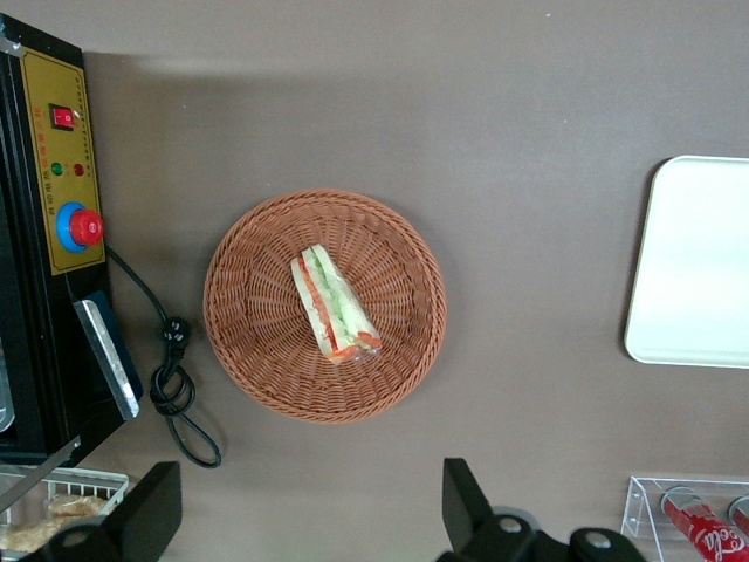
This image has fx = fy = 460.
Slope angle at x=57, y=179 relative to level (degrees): 85
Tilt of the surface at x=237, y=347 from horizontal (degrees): 55
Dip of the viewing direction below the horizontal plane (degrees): 78
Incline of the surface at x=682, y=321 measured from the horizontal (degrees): 1
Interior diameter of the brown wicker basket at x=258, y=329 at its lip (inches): 10.8
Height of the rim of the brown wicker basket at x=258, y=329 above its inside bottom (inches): 1.7
